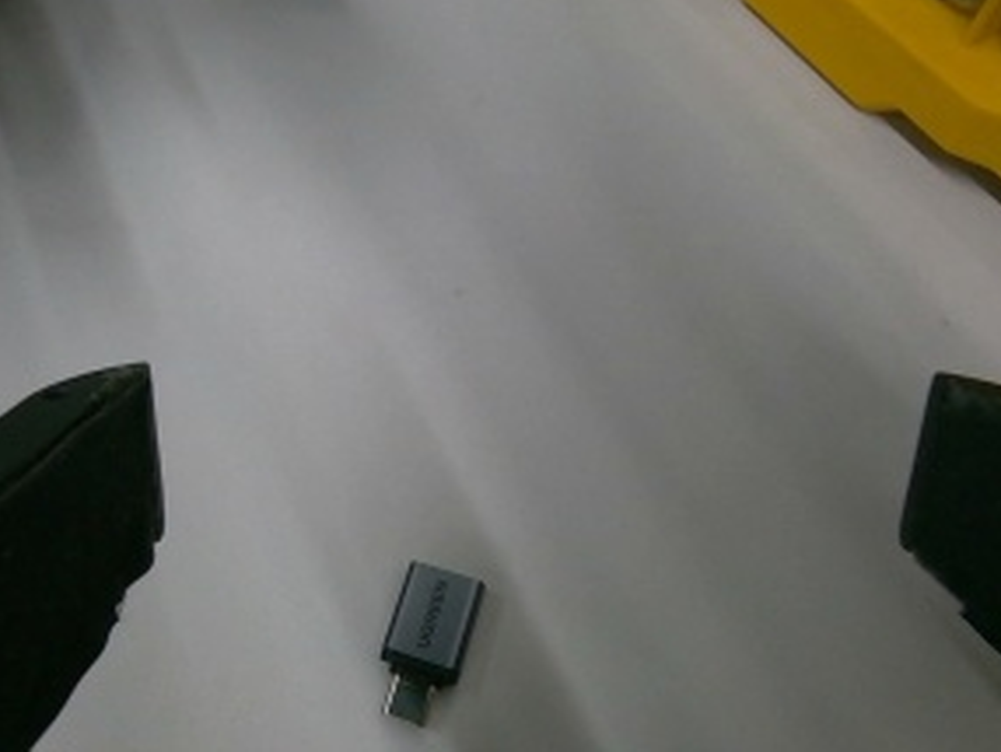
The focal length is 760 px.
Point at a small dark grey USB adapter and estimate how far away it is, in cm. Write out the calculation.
Position in the image: (432, 624)
Opposite edges: (386, 634), (463, 656)
Size in the image = √((463 - 386)² + (656 - 634)²) = 80 px
Actual size ≈ 1.4 cm
Distance = focal length × actual size / size in the image = 760 × 1.4 / 80 = 13.3 cm
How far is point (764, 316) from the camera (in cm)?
16.8
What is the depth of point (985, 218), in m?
0.174
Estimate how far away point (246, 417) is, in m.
0.168
